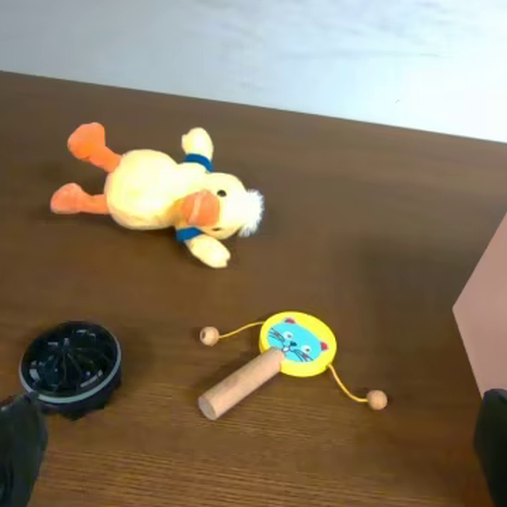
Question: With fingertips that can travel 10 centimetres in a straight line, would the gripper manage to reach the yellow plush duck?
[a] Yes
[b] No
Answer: [b] No

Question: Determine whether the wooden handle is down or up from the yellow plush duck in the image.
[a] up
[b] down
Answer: [b] down

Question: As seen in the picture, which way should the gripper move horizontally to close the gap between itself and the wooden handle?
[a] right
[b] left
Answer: [b] left

